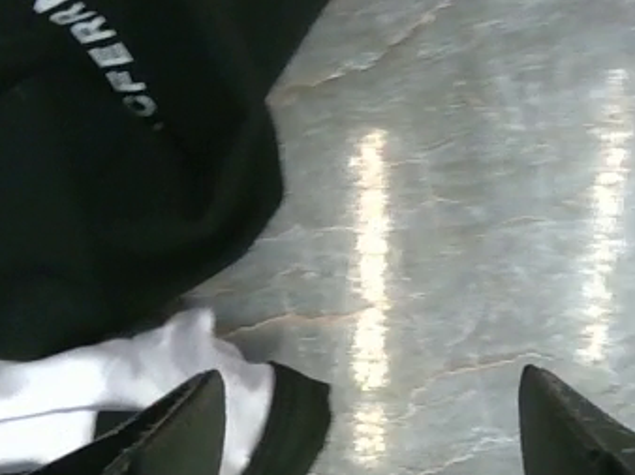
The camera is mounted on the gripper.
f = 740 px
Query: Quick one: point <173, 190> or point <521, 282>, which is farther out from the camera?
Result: point <521, 282>
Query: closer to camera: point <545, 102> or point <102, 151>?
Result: point <102, 151>
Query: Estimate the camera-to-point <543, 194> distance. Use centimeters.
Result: 24.6 centimeters
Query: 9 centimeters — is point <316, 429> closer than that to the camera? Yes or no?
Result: no
